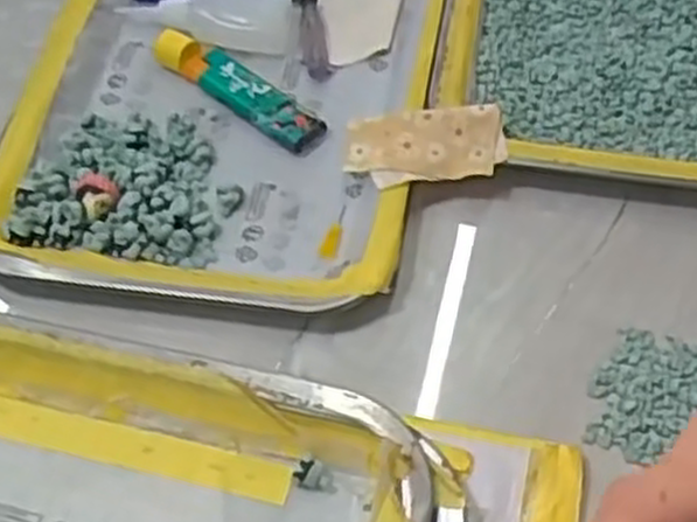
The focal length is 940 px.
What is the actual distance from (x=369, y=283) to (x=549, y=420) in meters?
0.095

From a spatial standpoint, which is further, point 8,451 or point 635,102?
point 635,102

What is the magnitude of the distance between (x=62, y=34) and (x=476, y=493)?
0.324 m

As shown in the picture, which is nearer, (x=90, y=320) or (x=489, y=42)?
(x=90, y=320)

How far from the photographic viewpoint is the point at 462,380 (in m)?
0.397

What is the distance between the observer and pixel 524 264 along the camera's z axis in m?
0.429

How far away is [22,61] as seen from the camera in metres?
0.524

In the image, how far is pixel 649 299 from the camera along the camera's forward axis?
410 mm

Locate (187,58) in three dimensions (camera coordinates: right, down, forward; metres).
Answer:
(-0.084, -0.106, 0.504)

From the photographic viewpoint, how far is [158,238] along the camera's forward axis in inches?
16.98

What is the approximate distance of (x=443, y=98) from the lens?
477 millimetres

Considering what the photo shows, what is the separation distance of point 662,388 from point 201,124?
0.854 ft

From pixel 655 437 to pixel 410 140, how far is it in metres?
0.176

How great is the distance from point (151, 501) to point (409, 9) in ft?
0.974

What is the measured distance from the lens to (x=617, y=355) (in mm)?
394

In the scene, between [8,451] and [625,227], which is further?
[625,227]

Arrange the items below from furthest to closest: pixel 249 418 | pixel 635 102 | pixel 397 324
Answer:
pixel 635 102, pixel 397 324, pixel 249 418

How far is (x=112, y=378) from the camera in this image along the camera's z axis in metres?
0.373

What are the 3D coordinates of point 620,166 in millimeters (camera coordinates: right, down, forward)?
(128, -45, 434)

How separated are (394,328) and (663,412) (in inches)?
4.70

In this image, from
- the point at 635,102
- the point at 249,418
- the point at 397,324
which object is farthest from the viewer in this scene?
the point at 635,102

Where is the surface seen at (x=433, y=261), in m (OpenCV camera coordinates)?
(0.040, 0.000, 0.435)

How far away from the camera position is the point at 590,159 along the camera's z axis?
1.434 feet
